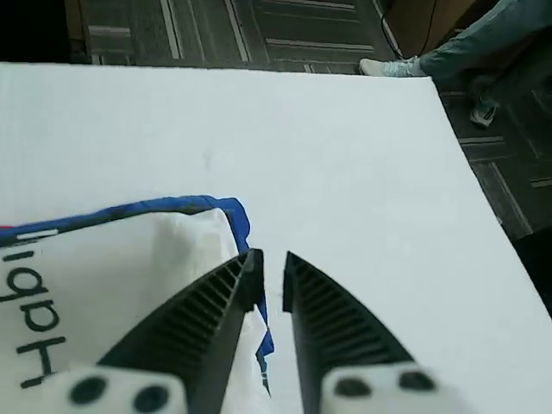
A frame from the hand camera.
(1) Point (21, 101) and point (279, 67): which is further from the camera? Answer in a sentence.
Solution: Measured from the camera, the farther of point (21, 101) and point (279, 67) is point (279, 67).
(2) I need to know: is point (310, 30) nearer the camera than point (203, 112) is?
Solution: no
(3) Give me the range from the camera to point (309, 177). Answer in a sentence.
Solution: The depth at point (309, 177) is 30.6 cm.
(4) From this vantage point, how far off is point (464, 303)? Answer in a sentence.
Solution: Point (464, 303) appears at a camera distance of 29.9 cm.
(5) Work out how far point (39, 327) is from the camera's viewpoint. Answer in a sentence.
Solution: Point (39, 327) has a depth from the camera of 19.0 cm.
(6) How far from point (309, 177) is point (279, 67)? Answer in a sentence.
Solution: Measured in 3D, the distance from point (279, 67) to point (309, 177) is 107.5 cm.
